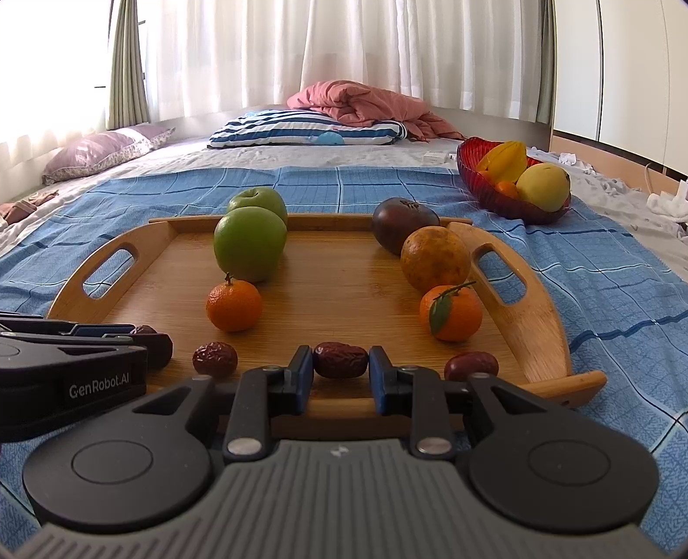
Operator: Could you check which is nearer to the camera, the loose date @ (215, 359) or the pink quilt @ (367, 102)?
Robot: the loose date
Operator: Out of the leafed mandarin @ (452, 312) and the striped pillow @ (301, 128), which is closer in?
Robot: the leafed mandarin
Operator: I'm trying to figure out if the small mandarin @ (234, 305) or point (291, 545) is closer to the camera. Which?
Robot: point (291, 545)
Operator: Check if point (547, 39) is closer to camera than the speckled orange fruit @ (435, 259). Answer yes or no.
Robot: no
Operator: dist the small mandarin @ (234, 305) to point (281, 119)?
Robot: roughly 1066 millimetres
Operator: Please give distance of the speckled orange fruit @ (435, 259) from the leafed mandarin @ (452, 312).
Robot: roughly 49 millimetres
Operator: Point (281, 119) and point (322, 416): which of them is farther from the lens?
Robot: point (281, 119)
